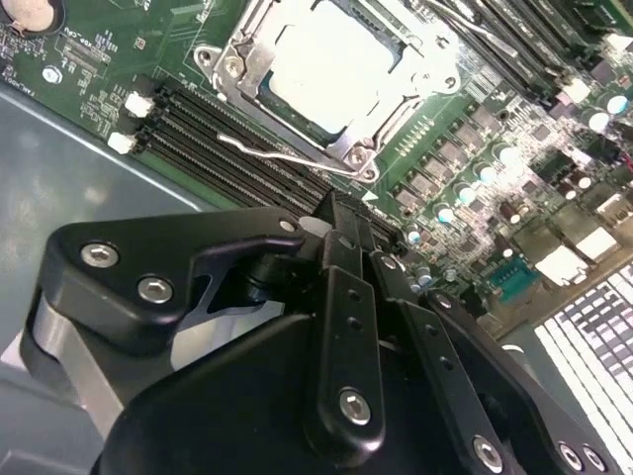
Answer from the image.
Q1. Give me the range from the camera to the spot at pixel [353, 154]. I need it in millimetres. Number only.
A1. 193

Q2. I need to know which is nearer the camera, the spot at pixel [596, 18] or the spot at pixel [462, 147].
A2. spot at pixel [596, 18]

Q3. Of the spot at pixel [419, 269] and the spot at pixel [566, 261], which lies nearer to the camera?
A3. spot at pixel [566, 261]

Q4. What's the camera's distance to the spot at pixel [306, 18]? I need it in millimetres. Number only.
A4. 159

